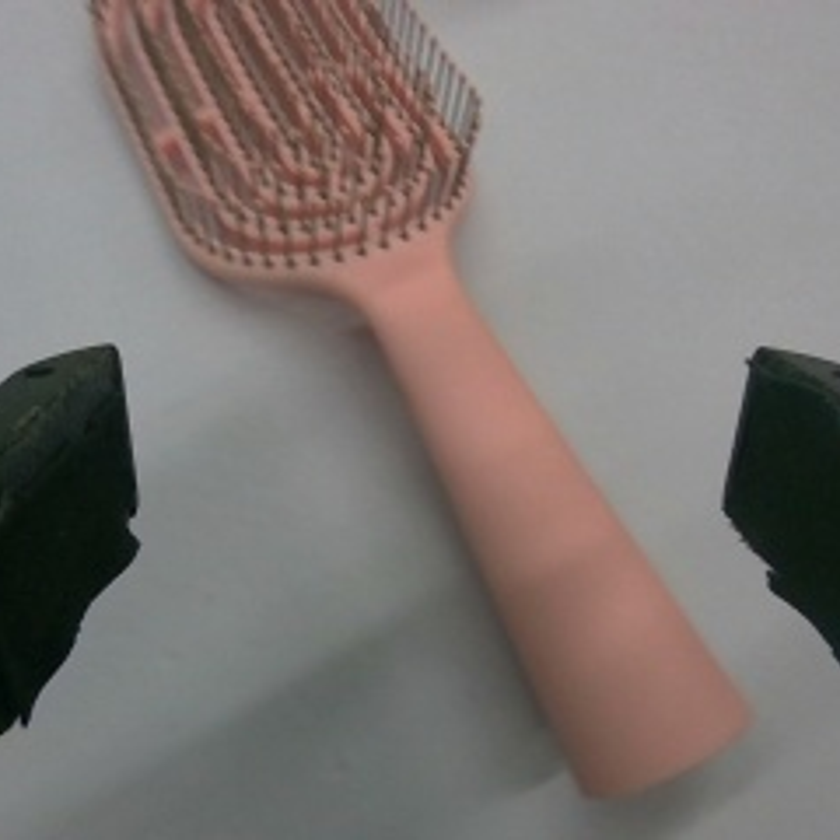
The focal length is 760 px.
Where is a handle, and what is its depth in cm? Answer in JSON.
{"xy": [635, 691], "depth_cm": 12.4}
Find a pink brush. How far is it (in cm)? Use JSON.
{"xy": [302, 106], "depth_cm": 18.7}
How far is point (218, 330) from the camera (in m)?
0.17
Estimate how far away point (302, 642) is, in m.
0.14
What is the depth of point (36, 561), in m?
0.08
